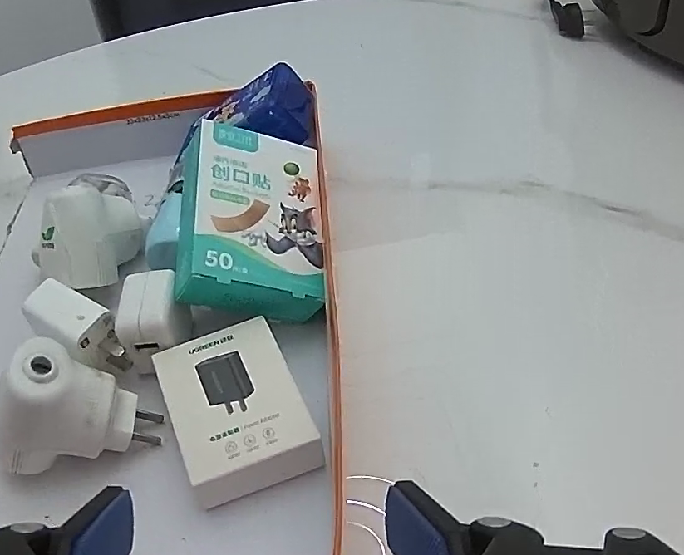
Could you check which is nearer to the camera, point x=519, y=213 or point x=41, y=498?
Point x=41, y=498.

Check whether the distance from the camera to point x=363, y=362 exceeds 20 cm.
Yes.

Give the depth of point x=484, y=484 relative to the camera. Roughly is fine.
26 cm.

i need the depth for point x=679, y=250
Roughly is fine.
36 cm.

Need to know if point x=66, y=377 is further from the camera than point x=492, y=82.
No.

